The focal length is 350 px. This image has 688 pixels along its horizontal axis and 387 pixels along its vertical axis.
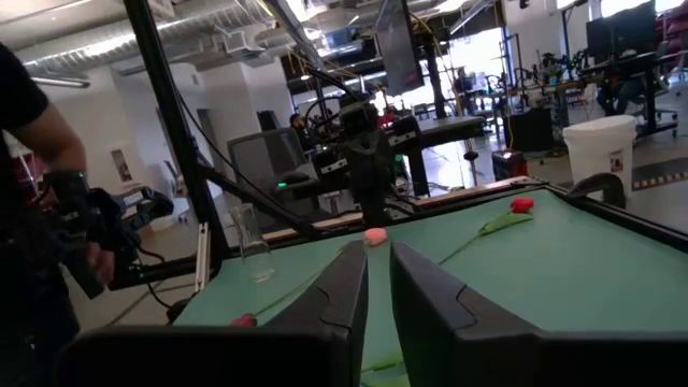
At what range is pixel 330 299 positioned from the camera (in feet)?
0.22

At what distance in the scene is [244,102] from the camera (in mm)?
5543

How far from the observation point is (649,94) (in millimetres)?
3761

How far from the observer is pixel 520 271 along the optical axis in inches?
18.35

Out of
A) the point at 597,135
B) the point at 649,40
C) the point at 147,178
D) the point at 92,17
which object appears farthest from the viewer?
the point at 147,178

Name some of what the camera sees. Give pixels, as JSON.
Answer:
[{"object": "person", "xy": [31, 215]}]

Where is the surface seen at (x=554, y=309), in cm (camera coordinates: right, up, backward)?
(22.7, -12.6, -38.1)

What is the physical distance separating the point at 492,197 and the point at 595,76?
4346 mm

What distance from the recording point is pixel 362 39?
544.4 cm

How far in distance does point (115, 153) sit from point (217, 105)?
5.282 feet

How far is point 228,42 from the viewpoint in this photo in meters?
5.05

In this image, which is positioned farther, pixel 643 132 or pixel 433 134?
pixel 643 132

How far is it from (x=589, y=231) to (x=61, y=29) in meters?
5.58

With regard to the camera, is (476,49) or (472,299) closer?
(472,299)

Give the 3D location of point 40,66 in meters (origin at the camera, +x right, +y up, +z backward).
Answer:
(-3.862, 1.612, -4.345)

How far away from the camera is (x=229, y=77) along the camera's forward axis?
215.94 inches

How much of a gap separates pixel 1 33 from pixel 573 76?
6817 millimetres

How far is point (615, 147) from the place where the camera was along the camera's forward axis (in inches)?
95.52
